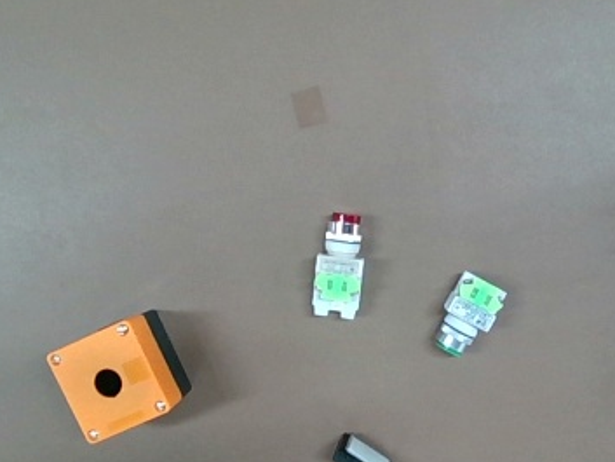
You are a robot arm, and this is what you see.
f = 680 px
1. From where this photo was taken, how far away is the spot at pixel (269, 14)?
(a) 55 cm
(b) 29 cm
a
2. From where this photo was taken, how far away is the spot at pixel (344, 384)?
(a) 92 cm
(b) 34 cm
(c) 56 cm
c
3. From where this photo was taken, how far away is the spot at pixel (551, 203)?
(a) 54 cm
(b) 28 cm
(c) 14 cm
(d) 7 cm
a
